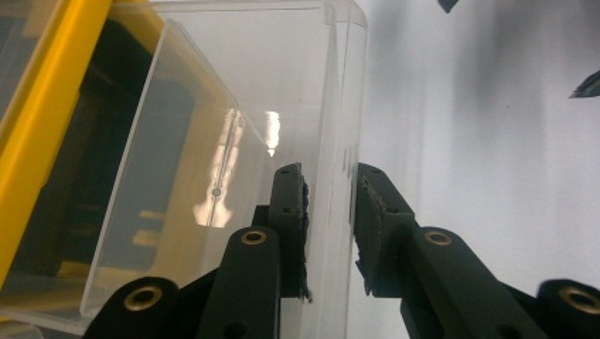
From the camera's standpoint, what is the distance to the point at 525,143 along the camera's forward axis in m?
0.188

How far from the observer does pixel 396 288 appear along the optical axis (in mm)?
80

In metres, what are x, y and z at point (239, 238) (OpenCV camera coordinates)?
(-0.014, 0.016, 0.072)

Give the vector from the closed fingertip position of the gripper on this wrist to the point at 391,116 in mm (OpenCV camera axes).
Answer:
(52, -43, 94)

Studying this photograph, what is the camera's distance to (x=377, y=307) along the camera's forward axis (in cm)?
17.5

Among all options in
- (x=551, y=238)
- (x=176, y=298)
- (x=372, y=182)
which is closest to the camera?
(x=176, y=298)

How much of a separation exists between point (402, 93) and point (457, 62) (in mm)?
44

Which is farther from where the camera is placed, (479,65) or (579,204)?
(479,65)

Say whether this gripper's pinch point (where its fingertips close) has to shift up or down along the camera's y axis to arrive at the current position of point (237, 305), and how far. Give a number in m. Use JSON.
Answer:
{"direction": "down", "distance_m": 0.016}

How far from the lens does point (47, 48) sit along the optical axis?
4.18 inches

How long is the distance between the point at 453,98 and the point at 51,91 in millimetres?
213

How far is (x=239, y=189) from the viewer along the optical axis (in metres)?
0.213

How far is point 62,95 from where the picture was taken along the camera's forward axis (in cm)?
10.8

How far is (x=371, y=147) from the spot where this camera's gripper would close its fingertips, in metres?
0.100

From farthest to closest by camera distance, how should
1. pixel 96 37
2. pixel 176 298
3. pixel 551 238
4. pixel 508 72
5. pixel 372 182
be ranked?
pixel 508 72 → pixel 551 238 → pixel 96 37 → pixel 372 182 → pixel 176 298

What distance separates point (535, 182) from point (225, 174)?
19.7 cm

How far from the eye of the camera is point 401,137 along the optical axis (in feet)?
0.661

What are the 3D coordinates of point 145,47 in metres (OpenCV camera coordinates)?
(-0.079, -0.063, 0.156)

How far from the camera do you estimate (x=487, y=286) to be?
0.056m

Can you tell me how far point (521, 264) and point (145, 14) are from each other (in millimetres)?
226

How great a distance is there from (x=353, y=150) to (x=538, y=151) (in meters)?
0.159

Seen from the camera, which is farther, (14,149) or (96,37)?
(96,37)

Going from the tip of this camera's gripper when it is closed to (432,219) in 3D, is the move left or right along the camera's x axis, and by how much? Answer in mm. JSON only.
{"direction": "right", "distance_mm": 70}

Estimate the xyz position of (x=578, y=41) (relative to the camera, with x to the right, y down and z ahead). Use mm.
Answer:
(183, -84, 201)

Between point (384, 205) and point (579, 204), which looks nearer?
point (384, 205)

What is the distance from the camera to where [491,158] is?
18.9 cm

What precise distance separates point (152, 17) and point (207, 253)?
0.462 ft
